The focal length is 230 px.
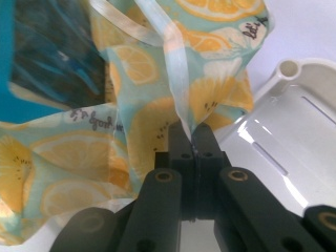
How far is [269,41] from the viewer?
0.675 ft

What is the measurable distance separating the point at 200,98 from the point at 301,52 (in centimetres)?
15.2

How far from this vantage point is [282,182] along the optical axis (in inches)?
7.19

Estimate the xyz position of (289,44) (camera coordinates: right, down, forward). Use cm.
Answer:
(10.8, -7.2, 20.2)

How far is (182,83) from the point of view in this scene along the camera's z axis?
95 mm

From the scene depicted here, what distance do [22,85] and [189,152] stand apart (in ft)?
0.221

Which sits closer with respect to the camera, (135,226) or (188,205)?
(135,226)

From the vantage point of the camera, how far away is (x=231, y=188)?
66mm

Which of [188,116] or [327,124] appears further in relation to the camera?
[327,124]

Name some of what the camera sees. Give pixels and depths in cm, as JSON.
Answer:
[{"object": "cloth", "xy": [198, 94], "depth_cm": 9.8}, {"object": "blue pouch", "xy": [3, 52], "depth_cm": 7.8}]

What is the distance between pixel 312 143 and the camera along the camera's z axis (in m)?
0.183

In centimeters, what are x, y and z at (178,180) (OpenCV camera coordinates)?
(0.3, 1.7, 7.0)

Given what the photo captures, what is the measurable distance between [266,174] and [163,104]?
12.6 centimetres

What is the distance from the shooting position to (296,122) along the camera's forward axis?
0.188 meters

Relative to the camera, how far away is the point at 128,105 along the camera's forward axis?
9.5 cm

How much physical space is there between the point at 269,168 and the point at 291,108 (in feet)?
0.175

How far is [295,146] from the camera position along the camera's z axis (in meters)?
0.185

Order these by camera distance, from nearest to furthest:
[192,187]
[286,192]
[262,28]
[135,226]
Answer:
[135,226], [192,187], [262,28], [286,192]
